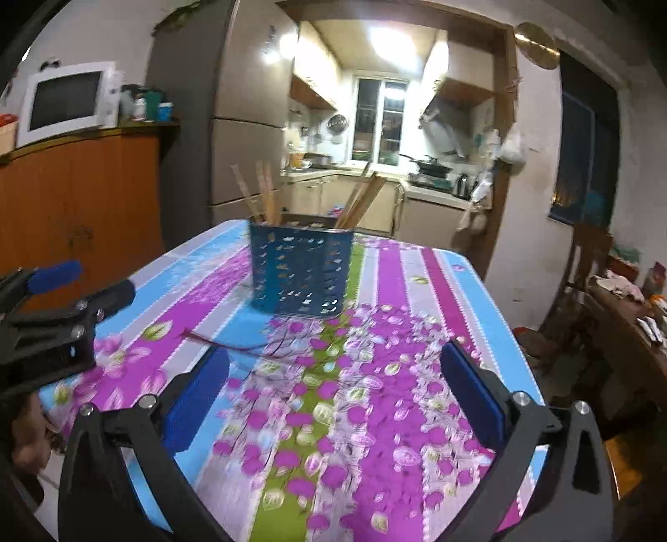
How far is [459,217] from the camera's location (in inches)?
62.40

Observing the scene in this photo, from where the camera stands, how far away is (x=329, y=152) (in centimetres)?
332.0

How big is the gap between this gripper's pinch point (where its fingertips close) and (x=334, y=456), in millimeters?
148

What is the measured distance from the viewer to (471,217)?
1423mm

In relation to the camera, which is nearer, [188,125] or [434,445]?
[434,445]

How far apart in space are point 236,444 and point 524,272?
1788mm

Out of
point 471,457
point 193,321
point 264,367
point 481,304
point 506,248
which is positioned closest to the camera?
point 471,457

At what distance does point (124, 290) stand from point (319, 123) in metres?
3.699

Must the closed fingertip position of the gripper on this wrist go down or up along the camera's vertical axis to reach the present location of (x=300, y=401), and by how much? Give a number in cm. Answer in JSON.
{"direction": "down", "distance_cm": 10.0}

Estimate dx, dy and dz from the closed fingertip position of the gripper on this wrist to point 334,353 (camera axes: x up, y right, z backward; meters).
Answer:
(-0.066, -0.002, -0.194)

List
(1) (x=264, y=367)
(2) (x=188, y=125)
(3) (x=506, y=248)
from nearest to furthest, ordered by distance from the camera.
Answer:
1. (1) (x=264, y=367)
2. (2) (x=188, y=125)
3. (3) (x=506, y=248)

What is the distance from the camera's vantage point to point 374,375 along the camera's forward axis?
0.961 feet

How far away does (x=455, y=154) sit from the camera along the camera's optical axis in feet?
6.773

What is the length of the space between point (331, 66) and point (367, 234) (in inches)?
88.32

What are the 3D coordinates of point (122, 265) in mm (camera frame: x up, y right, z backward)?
(37, -819, -730)

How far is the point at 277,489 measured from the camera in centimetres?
15.7

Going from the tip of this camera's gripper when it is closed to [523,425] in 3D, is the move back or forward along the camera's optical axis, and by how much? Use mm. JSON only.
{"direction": "back", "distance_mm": 78}

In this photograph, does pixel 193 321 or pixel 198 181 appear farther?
pixel 198 181

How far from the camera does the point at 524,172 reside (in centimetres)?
110.9

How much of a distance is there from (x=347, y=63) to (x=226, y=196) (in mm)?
2969

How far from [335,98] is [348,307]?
10.972ft

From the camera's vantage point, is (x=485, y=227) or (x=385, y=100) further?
(x=385, y=100)

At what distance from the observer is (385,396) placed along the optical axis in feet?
0.870

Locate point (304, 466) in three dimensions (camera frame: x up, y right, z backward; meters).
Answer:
(-0.173, -0.028, -0.182)

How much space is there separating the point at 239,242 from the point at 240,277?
0.647 ft

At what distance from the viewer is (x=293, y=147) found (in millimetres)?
2787

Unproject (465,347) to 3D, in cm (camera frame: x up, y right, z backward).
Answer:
(-11.1, 20.2, -34.8)
